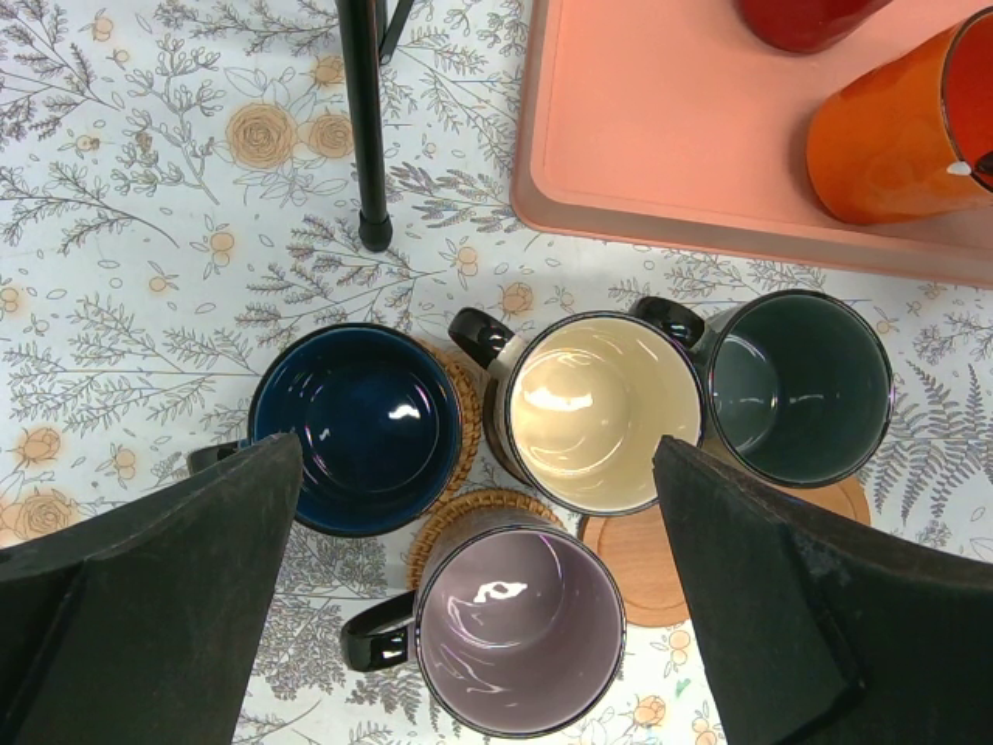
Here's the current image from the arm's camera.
Q1. Measured side to side, is the lilac mug at (512,621) larger than 2.3 inches?
A1. yes

Q2. How far do you reckon the pink tray at (663,135) is from the orange cup at (891,143), in inches?
A2. 4.6 inches

Q3. How far off is the cream mug at (591,391) from whoever took this picture, in inches?
A3. 13.4 inches

